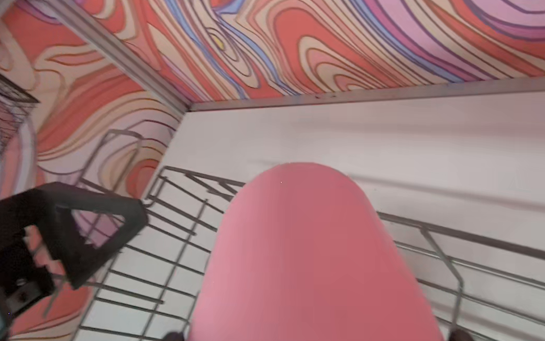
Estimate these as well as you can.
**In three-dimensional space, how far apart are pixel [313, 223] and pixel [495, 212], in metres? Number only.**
0.333

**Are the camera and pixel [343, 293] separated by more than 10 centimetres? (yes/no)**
No

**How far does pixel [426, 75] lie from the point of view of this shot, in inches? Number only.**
18.9

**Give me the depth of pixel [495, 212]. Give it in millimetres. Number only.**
348

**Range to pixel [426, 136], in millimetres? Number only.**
438

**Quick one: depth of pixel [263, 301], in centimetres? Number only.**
7.9

